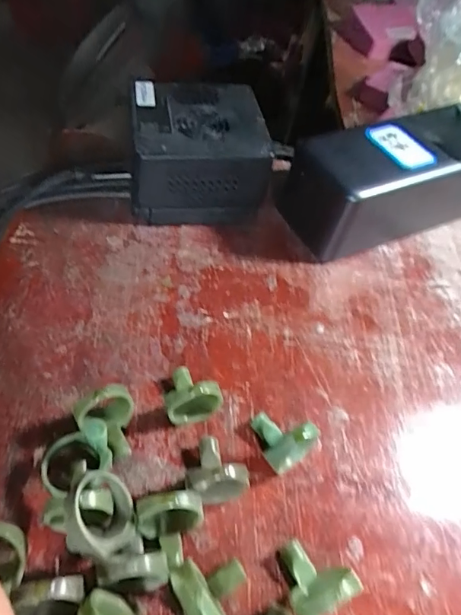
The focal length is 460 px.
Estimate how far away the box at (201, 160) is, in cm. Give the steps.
Opposite edges: (201, 82), (202, 224)
Physical span: about 8.5 cm
Span in the image = sqrt((202 - 201)^2 + (224 - 82)^2) = 142 px
Distance = focal length * physical span / span in the image = 460 * 8.5 / 142 = 27.5 cm
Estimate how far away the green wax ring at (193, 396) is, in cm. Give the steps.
Opposite edges: (182, 366), (182, 425)
Physical span: about 2.6 cm
Span in the image = 425 - 366 = 59 px
Distance = focal length * physical span / span in the image = 460 * 2.6 / 59 = 20.3 cm
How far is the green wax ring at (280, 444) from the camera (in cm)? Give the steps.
Opposite edges: (252, 430), (319, 430)
Physical span: about 2.8 cm
Span in the image = 319 - 252 = 67 px
Distance = focal length * physical span / span in the image = 460 * 2.8 / 67 = 19.2 cm
